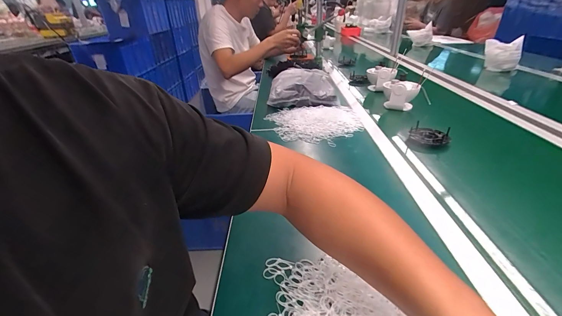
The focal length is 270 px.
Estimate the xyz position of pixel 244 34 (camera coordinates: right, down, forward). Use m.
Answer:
(-0.202, -0.678, 1.473)

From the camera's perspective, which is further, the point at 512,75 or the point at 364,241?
the point at 512,75

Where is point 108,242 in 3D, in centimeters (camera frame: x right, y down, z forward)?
(-11.4, 5.6, 17.8)

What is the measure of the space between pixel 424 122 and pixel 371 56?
1.463m

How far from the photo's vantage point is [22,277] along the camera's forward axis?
0.141m

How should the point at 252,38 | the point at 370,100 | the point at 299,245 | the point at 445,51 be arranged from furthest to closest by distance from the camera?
the point at 445,51
the point at 252,38
the point at 370,100
the point at 299,245

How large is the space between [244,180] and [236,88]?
1324 mm

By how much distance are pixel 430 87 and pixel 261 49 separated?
2.454 ft

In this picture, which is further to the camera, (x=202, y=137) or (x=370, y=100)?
(x=370, y=100)

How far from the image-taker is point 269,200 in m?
0.301

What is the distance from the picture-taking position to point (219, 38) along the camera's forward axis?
1.275m

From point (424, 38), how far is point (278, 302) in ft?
7.243

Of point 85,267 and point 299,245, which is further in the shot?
point 299,245

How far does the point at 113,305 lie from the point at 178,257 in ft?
0.217

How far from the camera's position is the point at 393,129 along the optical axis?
1.033m

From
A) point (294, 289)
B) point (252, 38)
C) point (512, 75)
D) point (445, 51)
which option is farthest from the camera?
point (445, 51)

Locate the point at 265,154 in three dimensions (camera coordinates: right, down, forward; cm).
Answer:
(-1.7, -0.4, 28.7)

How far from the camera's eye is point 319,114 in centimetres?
86.1

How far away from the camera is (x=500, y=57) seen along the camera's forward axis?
1300 mm

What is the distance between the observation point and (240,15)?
4.508ft

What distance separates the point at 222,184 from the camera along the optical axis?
0.261 meters

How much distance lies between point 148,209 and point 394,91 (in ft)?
2.863

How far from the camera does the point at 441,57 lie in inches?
81.66
